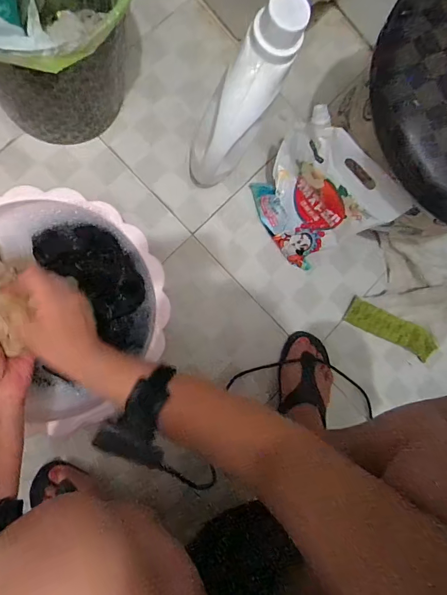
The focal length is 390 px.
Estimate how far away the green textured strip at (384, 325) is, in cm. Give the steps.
Endpoints: (348, 306), (435, 351)
Physical size ≈ 18.0 cm
Apparent size = √((435 − 348)² + (351 − 306)²) = 98 px
Distance from the camera = focal length × physical size / apparent size = 390 × 18.0 / 98 = 71.6 cm
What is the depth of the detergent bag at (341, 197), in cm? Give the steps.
Endpoints: (313, 108), (408, 212)
Physical size ≈ 21.2 cm
Apparent size = √((408 − 313)² + (212 − 108)²) = 141 px
Distance from the camera = focal length × physical size / apparent size = 390 × 21.2 / 141 = 58.6 cm
